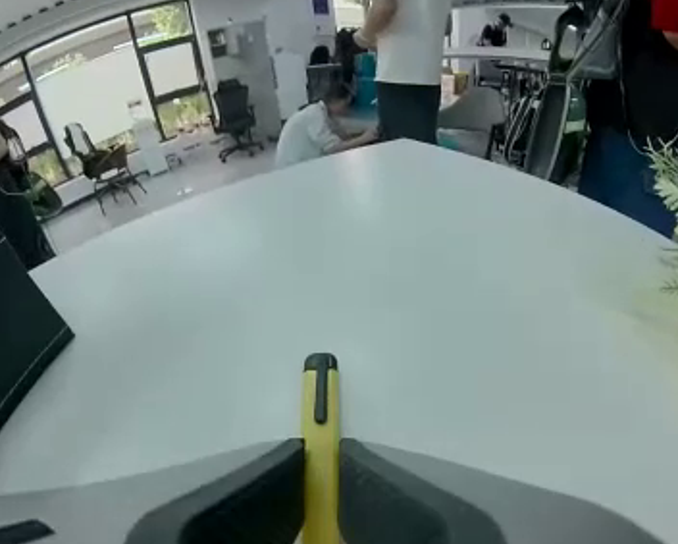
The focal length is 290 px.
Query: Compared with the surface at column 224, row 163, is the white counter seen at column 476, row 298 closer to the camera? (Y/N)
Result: Y
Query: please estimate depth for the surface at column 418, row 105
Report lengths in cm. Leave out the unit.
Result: 115.4
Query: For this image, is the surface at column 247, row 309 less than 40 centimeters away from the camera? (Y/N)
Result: Y
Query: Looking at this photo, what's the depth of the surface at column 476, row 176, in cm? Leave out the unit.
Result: 32.6
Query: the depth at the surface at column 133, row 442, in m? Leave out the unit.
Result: 0.110
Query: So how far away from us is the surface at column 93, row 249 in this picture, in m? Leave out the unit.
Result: 0.288
